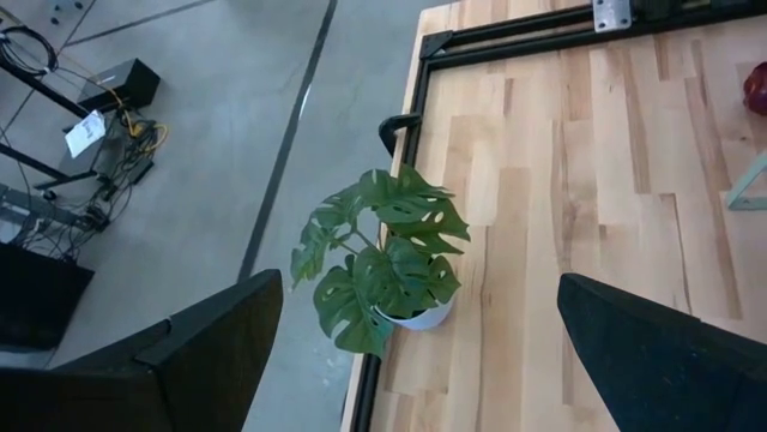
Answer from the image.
Measured along the approach axis, the fingertips are short of the leafy potted plant at (392, 286) by 21.8 centimeters.
The lateral offset of the leafy potted plant at (392, 286) from the gripper fingertips is 0.6 centimeters left.
